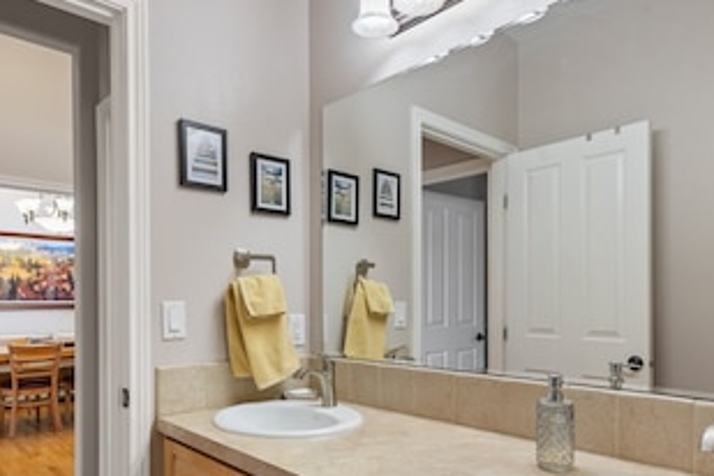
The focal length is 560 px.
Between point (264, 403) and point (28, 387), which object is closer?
point (264, 403)

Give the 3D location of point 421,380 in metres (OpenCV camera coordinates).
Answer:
(0.20, 0.43, 1.63)

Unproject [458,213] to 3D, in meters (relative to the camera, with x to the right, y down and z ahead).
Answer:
(0.30, -0.06, 1.63)

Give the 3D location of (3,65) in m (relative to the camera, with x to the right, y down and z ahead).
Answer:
(-2.16, -1.02, 3.80)

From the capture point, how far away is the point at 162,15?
184cm

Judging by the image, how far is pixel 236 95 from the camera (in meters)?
1.99

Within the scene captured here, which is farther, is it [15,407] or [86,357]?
[15,407]

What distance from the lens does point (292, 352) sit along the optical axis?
1.89 m

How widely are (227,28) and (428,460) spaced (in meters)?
1.55

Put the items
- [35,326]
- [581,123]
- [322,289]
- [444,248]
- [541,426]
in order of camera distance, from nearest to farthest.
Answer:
[541,426] → [581,123] → [444,248] → [322,289] → [35,326]

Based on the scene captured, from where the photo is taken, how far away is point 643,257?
1.21 meters

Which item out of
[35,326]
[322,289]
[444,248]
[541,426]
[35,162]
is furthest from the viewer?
[35,326]

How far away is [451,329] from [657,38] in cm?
87

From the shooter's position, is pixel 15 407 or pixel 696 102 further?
pixel 15 407

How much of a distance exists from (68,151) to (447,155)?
4.00 meters

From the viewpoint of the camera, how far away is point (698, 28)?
3.82 ft

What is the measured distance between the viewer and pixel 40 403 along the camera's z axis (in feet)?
16.8

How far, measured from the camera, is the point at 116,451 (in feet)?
5.39

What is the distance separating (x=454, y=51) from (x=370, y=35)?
0.32 m

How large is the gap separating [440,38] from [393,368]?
102cm

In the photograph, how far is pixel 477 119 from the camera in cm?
162

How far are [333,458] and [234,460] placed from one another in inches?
9.8

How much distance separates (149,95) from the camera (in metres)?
1.76
